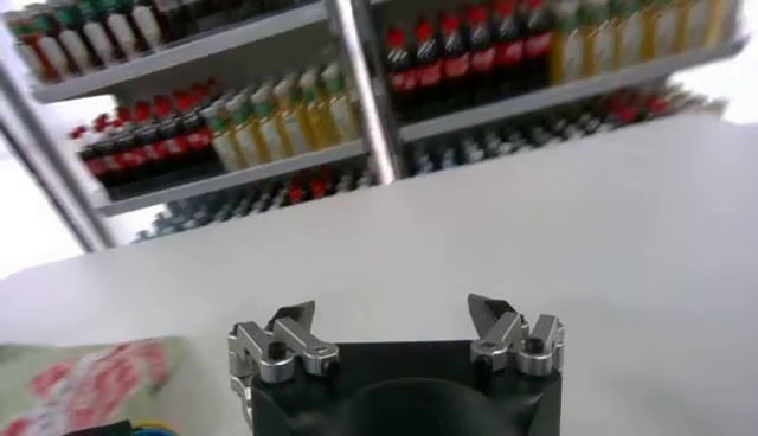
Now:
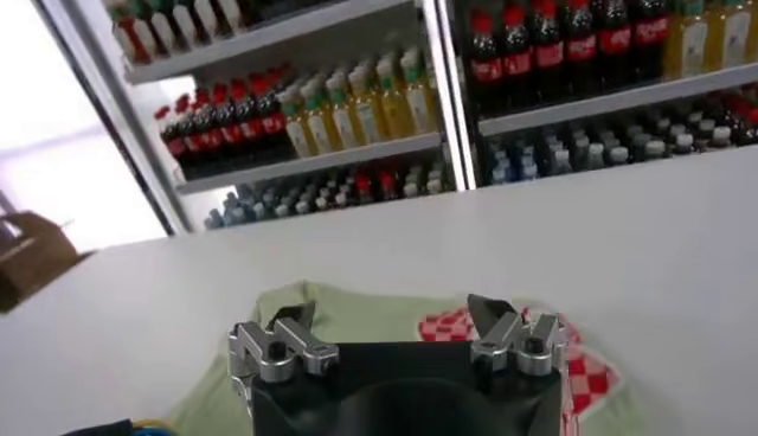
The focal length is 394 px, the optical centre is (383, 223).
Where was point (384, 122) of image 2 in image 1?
[310, 133]
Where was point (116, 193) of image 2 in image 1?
[28, 222]
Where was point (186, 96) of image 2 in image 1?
[105, 115]
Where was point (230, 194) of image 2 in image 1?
[159, 215]
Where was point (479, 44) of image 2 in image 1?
[394, 57]
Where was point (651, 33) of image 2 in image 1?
[539, 46]
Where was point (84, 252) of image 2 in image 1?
out of view
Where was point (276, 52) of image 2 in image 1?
[200, 69]
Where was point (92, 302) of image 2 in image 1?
[7, 324]
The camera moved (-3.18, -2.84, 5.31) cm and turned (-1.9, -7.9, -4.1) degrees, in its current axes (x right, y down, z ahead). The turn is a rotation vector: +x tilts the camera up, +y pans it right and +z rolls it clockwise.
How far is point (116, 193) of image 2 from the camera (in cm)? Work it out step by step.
Same point in image 1: (28, 222)
Lens distortion: small
With the camera's turn undone = (28, 222) rotated by (1.9, 7.9, 4.1) degrees = (117, 189)
Shift in y = 189 - 193 = -4 px, too small to triangulate
Depth ≈ 221.5 cm
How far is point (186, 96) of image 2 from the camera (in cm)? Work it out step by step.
Same point in image 1: (105, 115)
Lens distortion: small
With the camera's turn undone = (105, 115) rotated by (1.9, 7.9, 4.1) degrees = (185, 94)
Shift in y = 94 - 96 = -2 px, too small to triangulate
Depth ≈ 130.5 cm
